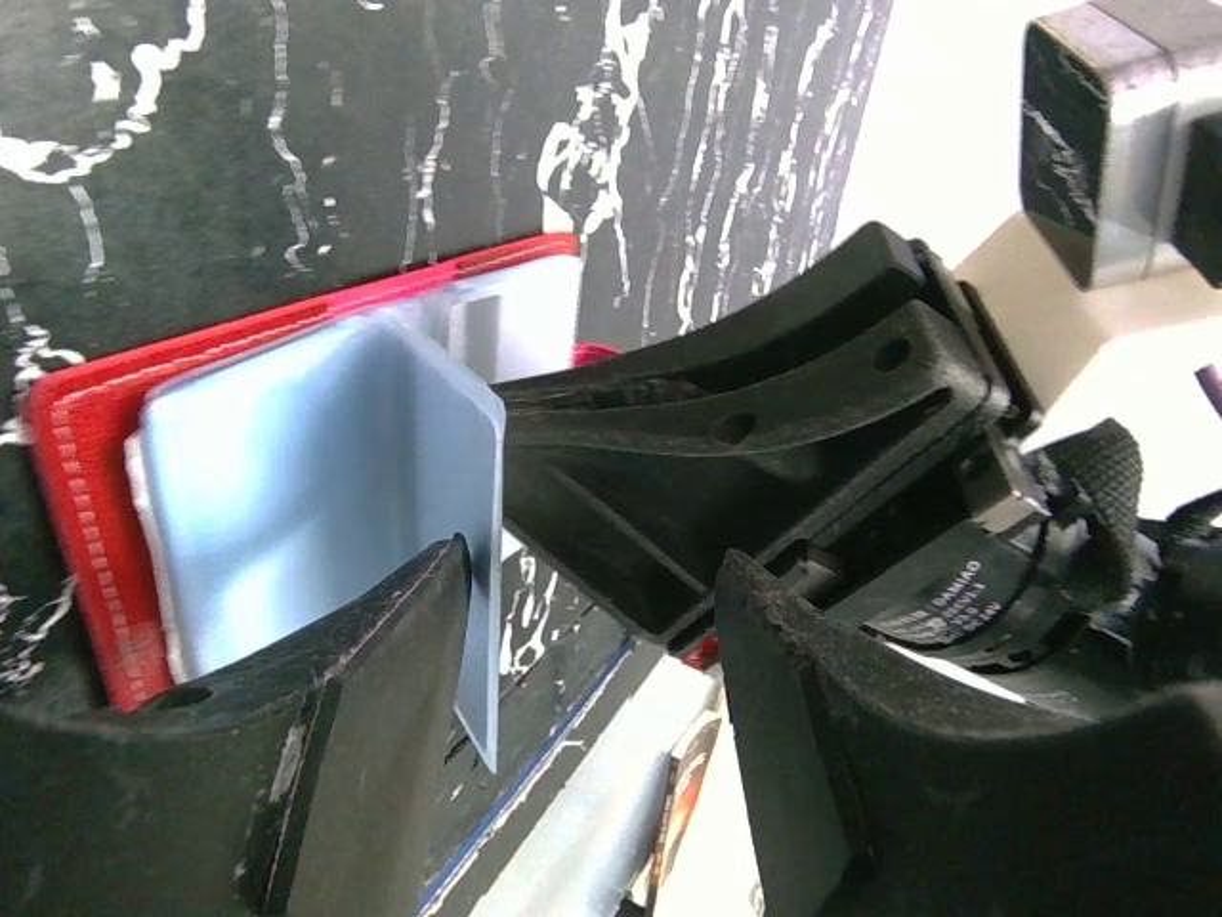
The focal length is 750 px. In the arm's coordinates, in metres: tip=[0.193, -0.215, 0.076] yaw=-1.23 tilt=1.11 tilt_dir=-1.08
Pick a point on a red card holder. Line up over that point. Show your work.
Red card holder: pixel (83, 409)
Spot straight below the gripper: (452, 506)
Error right in the image ≈ -0.042 m
Error up in the image ≈ 0.045 m
Image right, in the arm's axes = (cos(yaw), sin(yaw)) = (cos(-1.23), sin(-1.23)) = (0.334, -0.942)
Image up, in the arm's axes = (-sin(yaw), cos(yaw)) = (0.942, 0.334)
Move = error right × image right + error up × image up = -0.042 × (0.334, -0.942) + 0.045 × (0.942, 0.334) = (0.028, 0.055) m
Target = tip + move = (0.193, -0.215) + (0.028, 0.055) = (0.221, -0.160) m
Length of the move = √(0.028² + 0.055²) = 0.062 m
Already lined up (within 0.02 m)? 0.062 ≥ 0.02, so no
